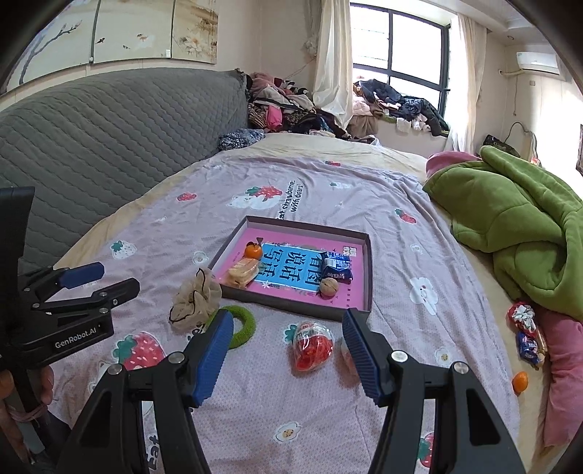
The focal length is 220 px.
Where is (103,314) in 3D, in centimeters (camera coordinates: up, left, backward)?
(-3.8, 12.1, -10.5)

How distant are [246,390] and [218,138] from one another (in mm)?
1407

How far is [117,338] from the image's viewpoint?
28.1cm

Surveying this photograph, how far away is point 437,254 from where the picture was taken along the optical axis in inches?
18.91

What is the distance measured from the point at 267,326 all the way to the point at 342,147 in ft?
4.219

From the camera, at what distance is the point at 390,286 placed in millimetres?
409

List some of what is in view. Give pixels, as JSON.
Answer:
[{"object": "green blanket", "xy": [510, 219]}]

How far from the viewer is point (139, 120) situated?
657mm

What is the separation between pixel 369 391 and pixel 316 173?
85.6 centimetres

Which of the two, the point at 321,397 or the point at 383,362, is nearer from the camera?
the point at 383,362

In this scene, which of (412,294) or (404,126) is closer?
(412,294)

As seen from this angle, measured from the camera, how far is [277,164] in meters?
0.907

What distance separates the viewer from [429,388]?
6.1 cm

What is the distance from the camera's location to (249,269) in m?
0.393

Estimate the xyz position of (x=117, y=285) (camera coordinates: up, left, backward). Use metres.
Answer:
(-0.025, 0.144, -0.147)

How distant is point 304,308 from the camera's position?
35.5 centimetres

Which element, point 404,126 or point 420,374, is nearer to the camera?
point 420,374

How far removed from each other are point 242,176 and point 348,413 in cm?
79.6
